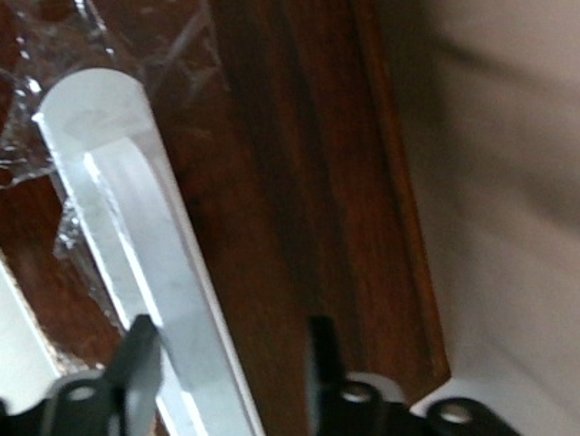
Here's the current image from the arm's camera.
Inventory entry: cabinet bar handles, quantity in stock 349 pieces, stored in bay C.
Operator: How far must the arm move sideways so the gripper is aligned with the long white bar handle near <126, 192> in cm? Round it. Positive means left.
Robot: 2
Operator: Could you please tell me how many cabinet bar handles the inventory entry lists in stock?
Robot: 349 pieces
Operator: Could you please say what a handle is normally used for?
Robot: A handle is normally gripped to pull or push something, such as a door or drawer.
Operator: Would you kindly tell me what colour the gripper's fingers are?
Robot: The gripper's fingers are black.
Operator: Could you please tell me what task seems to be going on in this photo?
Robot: The gripper seems to be reaching for a long handle on a wooden panel, perhaps to open it.
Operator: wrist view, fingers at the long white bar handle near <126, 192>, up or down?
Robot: up
